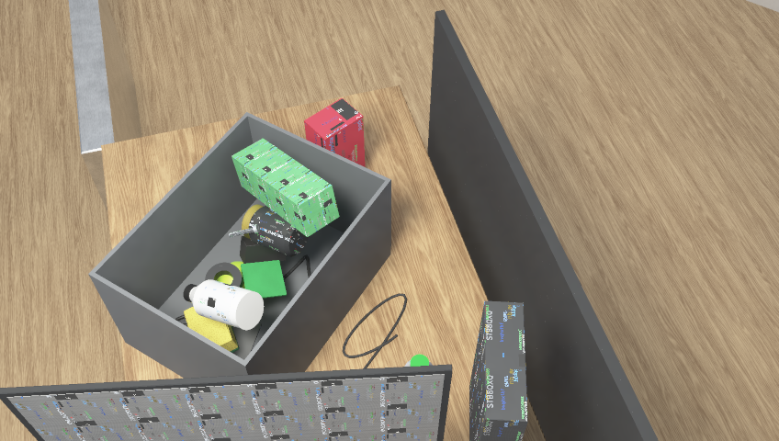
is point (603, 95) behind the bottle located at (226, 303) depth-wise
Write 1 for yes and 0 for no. 1
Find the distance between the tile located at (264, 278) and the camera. It's about 1.43m away.
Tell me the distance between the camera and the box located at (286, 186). Around 1.33m.
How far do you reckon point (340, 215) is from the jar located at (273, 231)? I get 0.20m.
